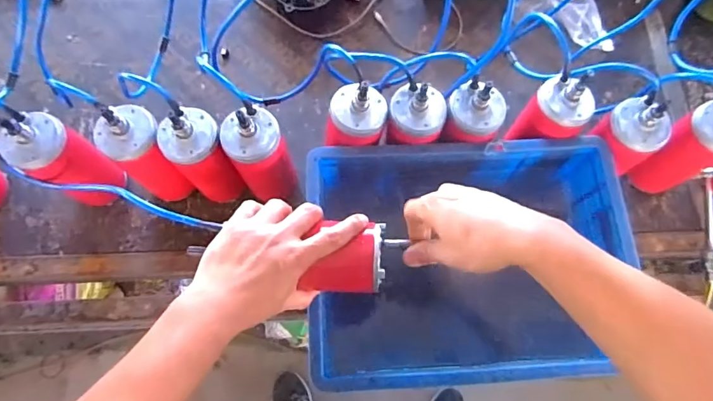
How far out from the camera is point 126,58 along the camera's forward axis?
0.809m

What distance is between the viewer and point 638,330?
32.5 centimetres

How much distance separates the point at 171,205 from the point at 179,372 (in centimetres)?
39.7

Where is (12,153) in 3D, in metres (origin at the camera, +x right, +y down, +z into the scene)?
(-0.418, -0.057, 0.565)

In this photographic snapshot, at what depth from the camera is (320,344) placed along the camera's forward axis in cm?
51.3

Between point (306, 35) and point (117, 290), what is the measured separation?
3.410ft

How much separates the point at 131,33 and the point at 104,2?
7.7cm

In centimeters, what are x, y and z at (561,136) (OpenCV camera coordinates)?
(27.2, -8.4, 58.8)

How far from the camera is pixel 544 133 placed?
0.587 meters

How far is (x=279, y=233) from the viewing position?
1.456 ft

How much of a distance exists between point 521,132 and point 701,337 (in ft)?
1.184

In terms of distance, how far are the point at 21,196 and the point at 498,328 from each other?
0.746 meters

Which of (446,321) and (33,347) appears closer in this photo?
(446,321)

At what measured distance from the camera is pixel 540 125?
583mm

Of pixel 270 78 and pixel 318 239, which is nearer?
pixel 318 239

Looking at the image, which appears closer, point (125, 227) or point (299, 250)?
point (299, 250)

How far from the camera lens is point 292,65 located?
0.801m

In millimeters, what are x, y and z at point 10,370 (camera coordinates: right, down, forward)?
(-1039, 511, 1393)

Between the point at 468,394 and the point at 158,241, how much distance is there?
1.001 m

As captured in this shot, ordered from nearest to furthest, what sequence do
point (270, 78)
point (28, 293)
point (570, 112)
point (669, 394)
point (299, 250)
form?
point (669, 394) → point (299, 250) → point (570, 112) → point (270, 78) → point (28, 293)

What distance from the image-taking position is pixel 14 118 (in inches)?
21.72

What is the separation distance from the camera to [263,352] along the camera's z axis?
1.339 meters

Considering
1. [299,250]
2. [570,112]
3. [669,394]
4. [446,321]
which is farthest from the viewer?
[446,321]
